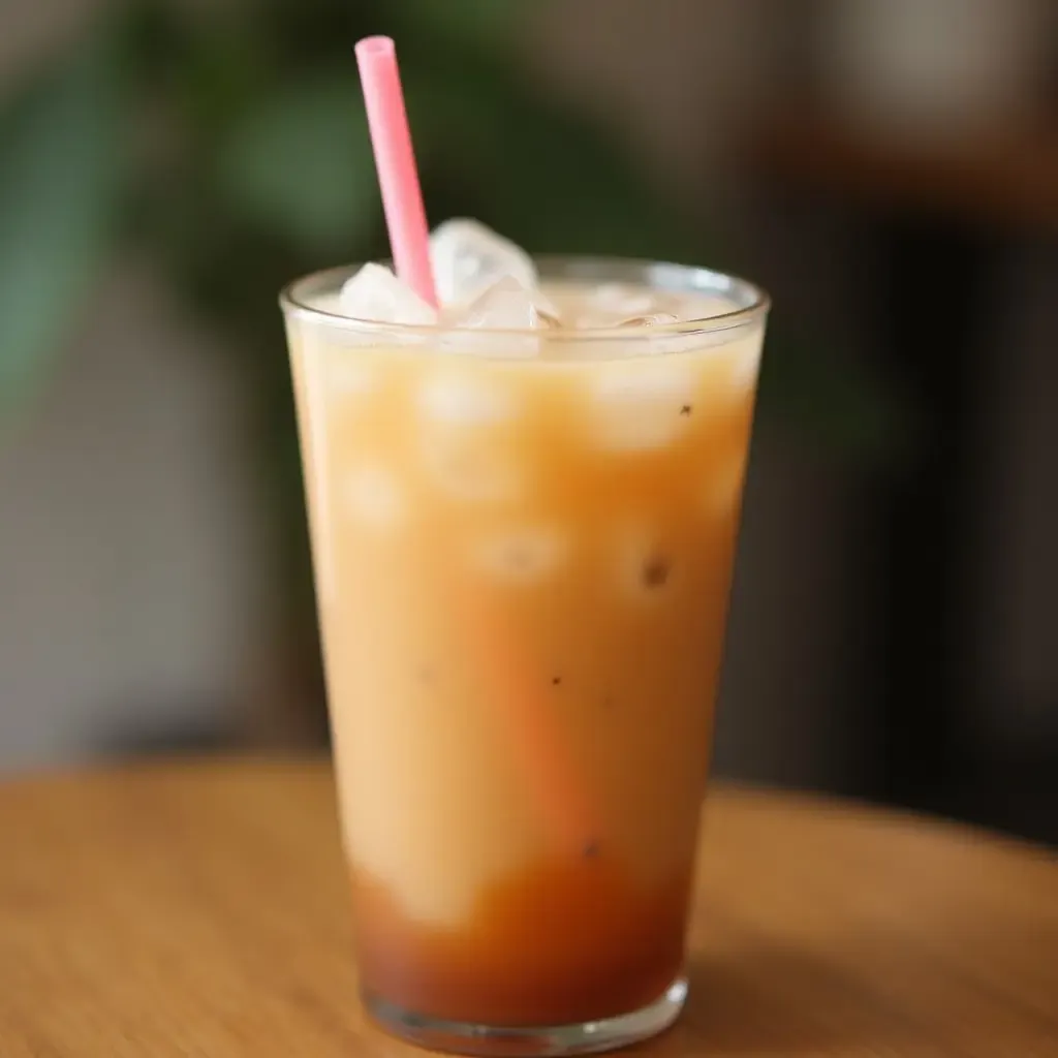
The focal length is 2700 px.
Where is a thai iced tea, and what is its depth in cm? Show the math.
Position in the image: (523, 640)
Edge pixels: (512, 1025), (549, 284)
Size in the image = √((549 − 512)² + (1025 − 284)²) = 742 px
Real size ≈ 13.5 cm
Depth = focal length × real size / size in the image = 2700 × 13.5 / 742 = 49.1 cm
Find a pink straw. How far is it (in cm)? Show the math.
Position in the image: (397, 164)
Edge pixels: (371, 37), (425, 300)
Size in the image = √((425 − 371)² + (300 − 37)²) = 268 px
Real size ≈ 4.9 cm
Depth = focal length × real size / size in the image = 2700 × 4.9 / 268 = 49.4 cm
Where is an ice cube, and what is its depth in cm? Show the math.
Position in the image: (500, 321)
Edge pixels: (445, 335), (554, 309)
Size in the image = √((554 − 445)² + (335 − 309)²) = 112 px
Real size ≈ 2.0 cm
Depth = focal length × real size / size in the image = 2700 × 2.0 / 112 = 48.2 cm
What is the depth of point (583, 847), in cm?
49.8
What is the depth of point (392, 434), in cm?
48.0
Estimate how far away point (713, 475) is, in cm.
49.4
